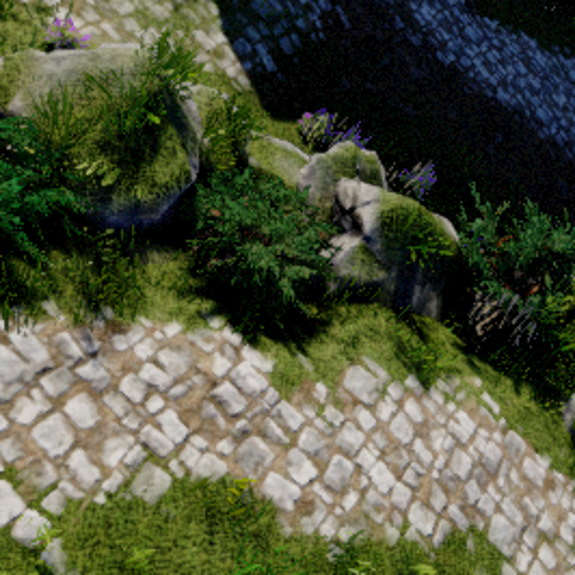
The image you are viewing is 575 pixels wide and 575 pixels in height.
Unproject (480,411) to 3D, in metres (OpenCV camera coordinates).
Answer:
(2.73, 1.73, 9.44)

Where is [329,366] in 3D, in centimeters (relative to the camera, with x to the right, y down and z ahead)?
(58, 96, 868)

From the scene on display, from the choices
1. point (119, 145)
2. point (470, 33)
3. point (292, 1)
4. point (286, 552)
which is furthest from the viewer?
point (470, 33)

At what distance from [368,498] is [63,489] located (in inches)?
127

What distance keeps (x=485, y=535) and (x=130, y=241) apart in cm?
566

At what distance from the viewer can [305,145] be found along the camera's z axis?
13.0 m

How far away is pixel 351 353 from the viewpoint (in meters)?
8.90

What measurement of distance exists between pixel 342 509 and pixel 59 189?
15.2 ft

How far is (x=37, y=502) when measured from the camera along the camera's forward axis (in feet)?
21.9

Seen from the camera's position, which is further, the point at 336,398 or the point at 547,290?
the point at 547,290

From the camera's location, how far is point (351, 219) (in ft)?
32.1

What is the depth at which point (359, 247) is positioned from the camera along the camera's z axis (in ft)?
31.2

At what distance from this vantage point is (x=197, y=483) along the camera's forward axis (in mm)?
7495

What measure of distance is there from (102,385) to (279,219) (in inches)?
110

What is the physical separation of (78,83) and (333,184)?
139 inches

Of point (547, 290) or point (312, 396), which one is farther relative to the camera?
point (547, 290)

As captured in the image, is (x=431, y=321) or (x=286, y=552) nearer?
(x=286, y=552)

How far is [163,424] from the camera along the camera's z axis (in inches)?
297

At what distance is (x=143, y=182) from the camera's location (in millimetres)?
8213

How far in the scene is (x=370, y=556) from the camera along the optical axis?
7.90 metres

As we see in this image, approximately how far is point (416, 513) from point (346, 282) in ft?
10.2

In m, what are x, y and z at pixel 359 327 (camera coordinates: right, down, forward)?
(1.02, 0.52, 9.28)

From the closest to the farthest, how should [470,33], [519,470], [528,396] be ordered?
1. [519,470]
2. [528,396]
3. [470,33]
